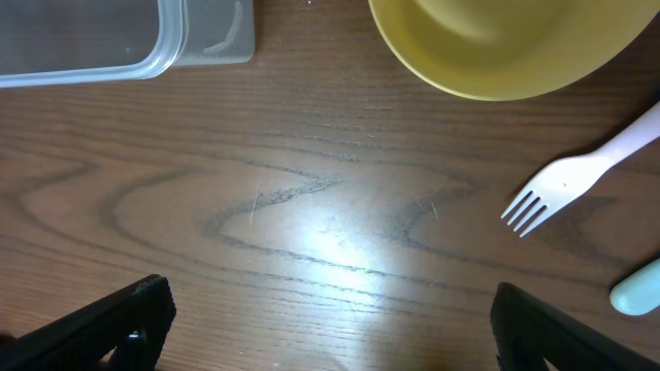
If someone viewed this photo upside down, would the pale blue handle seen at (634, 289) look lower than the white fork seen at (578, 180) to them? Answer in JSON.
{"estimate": "no"}
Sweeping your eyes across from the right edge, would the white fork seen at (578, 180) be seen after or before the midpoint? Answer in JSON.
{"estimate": "before"}
